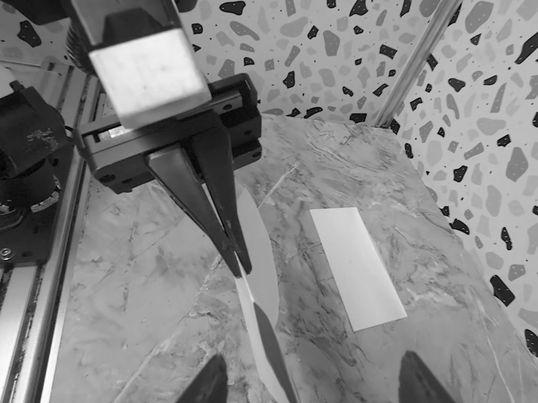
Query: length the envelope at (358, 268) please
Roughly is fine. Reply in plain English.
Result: 0.22 m.
